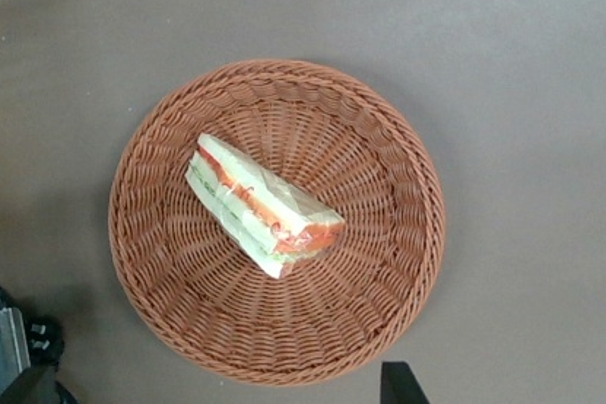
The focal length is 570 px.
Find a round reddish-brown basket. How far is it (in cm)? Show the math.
Location: (311, 123)
Edge pixels: (110, 222), (444, 222)
Apparent size = 444 − 110 = 334 px
Actual size ≈ 29.1 cm
Depth = focal length × actual size ÷ apparent size = 570 × 29.1 ÷ 334 = 49.7 cm
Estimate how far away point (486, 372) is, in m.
0.558
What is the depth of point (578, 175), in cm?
53.0
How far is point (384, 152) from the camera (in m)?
0.509
